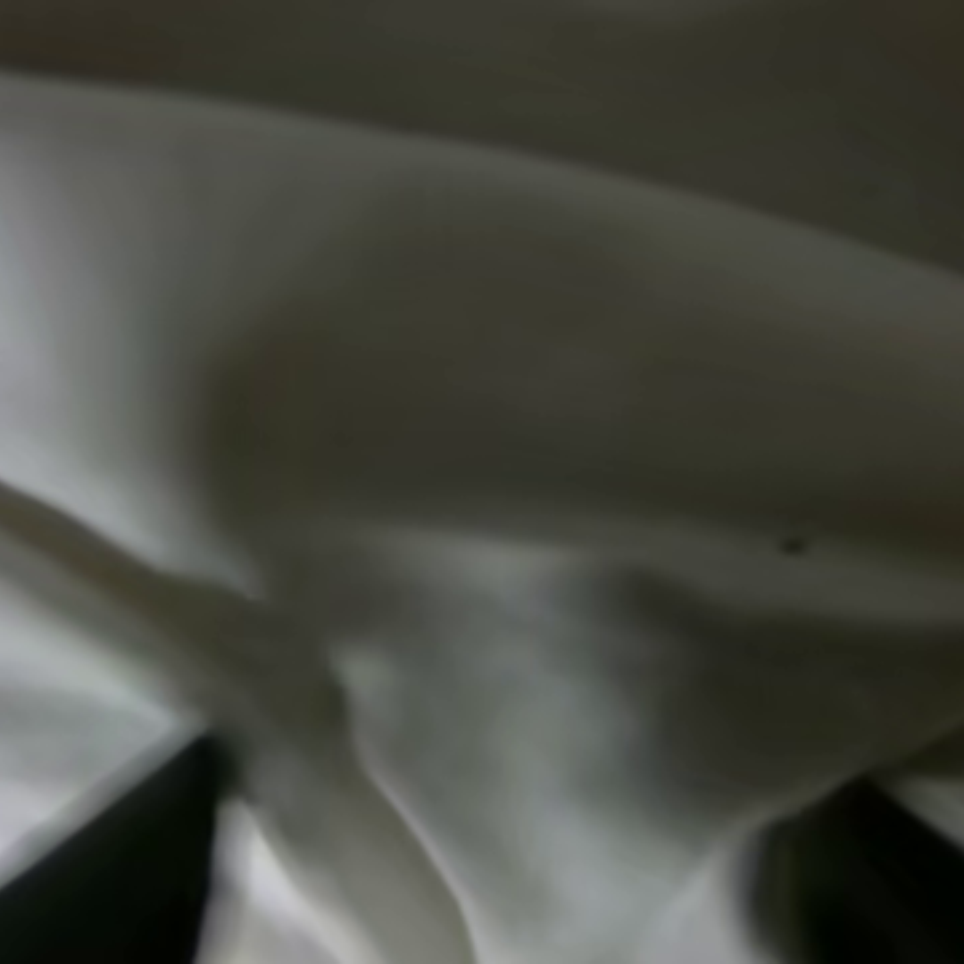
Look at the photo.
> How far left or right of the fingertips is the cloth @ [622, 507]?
1.3cm right
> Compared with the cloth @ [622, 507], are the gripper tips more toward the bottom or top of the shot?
bottom
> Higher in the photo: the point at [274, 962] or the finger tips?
the finger tips
